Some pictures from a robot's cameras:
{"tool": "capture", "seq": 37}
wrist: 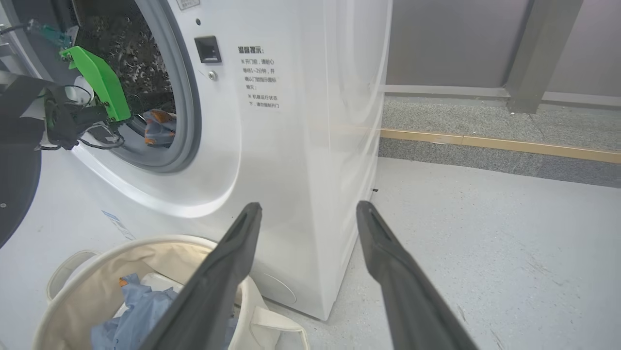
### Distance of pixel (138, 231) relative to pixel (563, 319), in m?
0.908 m

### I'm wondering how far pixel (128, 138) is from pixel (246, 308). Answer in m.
0.355 m

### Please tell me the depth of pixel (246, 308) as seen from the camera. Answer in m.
0.284 m

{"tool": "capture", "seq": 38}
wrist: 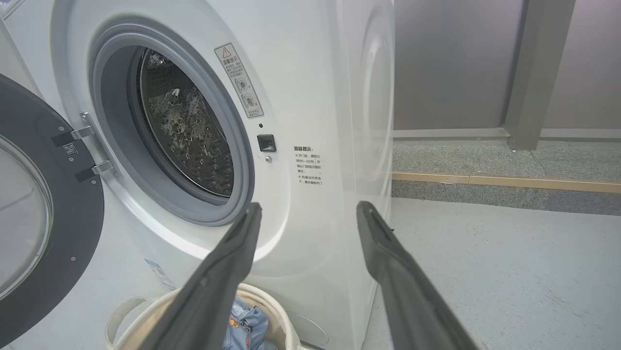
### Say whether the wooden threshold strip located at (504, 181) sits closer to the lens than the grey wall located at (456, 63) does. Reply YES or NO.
YES

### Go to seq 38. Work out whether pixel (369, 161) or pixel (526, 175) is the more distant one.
pixel (526, 175)

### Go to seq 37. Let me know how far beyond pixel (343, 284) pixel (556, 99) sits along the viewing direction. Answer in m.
0.303 m

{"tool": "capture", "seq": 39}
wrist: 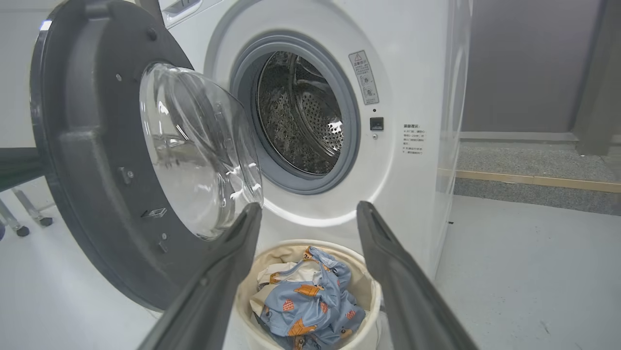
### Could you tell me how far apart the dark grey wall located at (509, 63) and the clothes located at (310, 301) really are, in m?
1.178 m

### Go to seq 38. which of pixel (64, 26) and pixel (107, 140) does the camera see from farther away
pixel (107, 140)

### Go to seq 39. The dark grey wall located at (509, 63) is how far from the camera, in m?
0.931 m

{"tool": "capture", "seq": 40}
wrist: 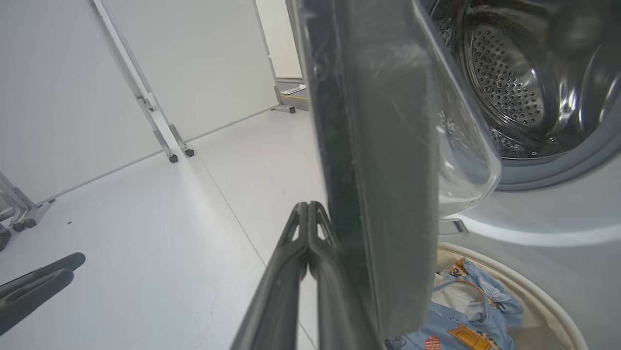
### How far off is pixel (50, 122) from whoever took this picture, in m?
1.437 m

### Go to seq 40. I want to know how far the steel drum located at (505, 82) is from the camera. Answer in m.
0.545 m

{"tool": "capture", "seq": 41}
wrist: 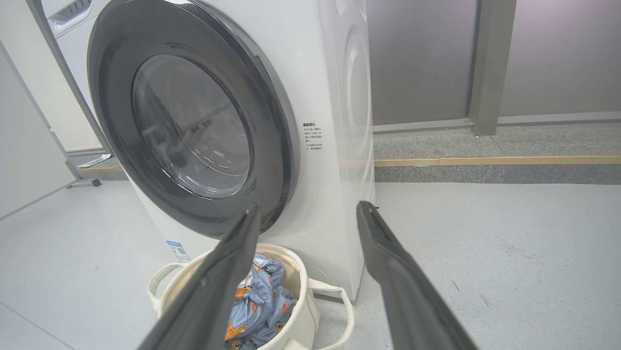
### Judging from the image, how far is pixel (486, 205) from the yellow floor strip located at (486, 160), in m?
0.196 m

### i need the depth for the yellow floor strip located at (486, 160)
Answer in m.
0.932 m

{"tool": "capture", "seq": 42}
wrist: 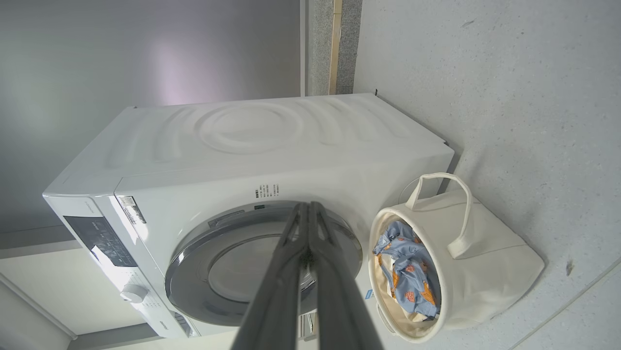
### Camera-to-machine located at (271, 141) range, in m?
0.538 m

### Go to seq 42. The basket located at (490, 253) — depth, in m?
0.391 m

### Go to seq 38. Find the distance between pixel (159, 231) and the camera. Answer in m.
0.533 m

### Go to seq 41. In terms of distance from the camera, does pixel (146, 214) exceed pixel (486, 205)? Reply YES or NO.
YES

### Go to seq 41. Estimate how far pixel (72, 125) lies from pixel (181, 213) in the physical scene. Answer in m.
2.058 m

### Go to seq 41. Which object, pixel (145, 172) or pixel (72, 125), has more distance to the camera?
pixel (72, 125)

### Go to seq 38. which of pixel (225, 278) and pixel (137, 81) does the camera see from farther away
pixel (137, 81)

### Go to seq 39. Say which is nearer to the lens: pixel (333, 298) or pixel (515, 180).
pixel (333, 298)

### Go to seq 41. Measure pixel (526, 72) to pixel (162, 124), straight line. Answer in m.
1.371 m

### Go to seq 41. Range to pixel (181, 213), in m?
0.595 m

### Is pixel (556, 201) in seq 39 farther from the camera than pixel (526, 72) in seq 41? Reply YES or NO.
NO

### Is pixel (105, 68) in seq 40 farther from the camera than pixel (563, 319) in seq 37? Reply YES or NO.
YES

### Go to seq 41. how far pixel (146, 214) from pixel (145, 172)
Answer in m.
0.892 m

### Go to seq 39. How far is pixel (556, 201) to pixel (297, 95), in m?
0.997 m

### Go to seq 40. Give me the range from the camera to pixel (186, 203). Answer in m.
1.206 m

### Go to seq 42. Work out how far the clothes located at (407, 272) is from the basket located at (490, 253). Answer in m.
0.138 m

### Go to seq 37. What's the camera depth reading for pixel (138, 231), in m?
0.554 m

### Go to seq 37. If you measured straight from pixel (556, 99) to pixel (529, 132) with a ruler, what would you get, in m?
0.254 m

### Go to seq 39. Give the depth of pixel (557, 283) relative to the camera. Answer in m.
0.583 m

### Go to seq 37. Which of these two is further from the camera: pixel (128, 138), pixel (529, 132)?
pixel (529, 132)

